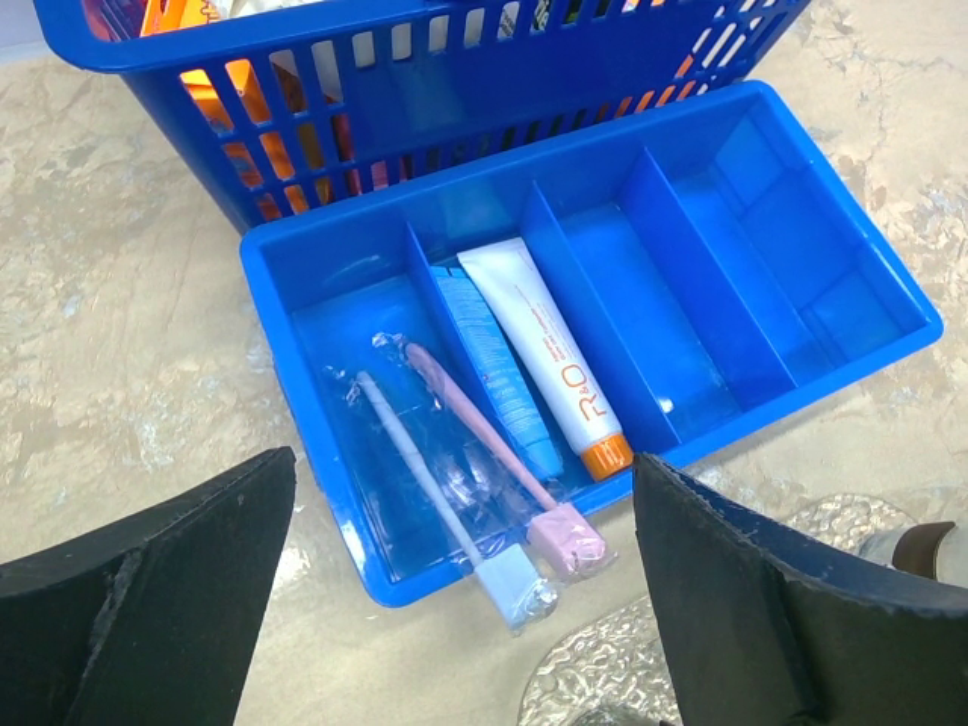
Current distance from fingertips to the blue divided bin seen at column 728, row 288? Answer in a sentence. Measured from the fingertips, the blue divided bin seen at column 728, row 288 is 10.4 inches away.
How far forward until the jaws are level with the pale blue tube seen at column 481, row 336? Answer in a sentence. Moving straight along its axis, the tool tip reaches the level of the pale blue tube seen at column 481, row 336 after 6.8 inches.
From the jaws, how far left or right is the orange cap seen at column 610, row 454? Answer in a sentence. The side offset from the fingertips to the orange cap seen at column 610, row 454 works out to 2.9 inches right.
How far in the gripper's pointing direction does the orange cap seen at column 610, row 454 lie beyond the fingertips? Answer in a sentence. Along the tool axis, the orange cap seen at column 610, row 454 sits beyond the tool tip by 4.1 inches.
